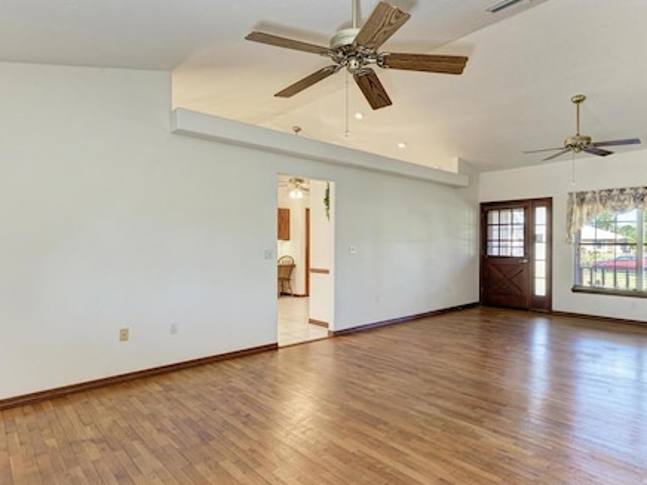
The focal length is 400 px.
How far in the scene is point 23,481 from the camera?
2.36 m

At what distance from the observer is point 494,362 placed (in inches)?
175

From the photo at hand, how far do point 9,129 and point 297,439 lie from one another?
343 cm

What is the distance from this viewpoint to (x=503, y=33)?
4.04 m

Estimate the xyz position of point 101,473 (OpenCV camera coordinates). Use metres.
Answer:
(-1.30, 1.36, 2.41)

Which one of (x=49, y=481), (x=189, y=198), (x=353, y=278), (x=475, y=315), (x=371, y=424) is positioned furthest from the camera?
(x=475, y=315)

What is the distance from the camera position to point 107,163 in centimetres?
392

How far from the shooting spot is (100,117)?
3.87m

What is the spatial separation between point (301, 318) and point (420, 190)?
10.1 ft

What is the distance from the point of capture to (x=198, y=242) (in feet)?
14.7

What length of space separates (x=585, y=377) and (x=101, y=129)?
5285 millimetres

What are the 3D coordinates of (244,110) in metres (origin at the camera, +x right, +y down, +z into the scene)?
(-1.13, -1.89, 5.79)

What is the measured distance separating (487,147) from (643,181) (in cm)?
243

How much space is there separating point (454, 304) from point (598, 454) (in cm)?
539

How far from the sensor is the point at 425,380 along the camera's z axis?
392cm

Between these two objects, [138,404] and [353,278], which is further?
[353,278]

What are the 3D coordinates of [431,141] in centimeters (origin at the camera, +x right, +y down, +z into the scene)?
(194, -181, 714)

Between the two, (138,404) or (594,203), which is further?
(594,203)

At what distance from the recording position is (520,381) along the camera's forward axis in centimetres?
382

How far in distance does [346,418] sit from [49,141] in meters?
3.47

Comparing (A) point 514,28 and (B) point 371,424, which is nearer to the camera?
(B) point 371,424

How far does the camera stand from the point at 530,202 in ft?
24.9

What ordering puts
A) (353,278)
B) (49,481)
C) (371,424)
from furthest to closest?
(353,278)
(371,424)
(49,481)
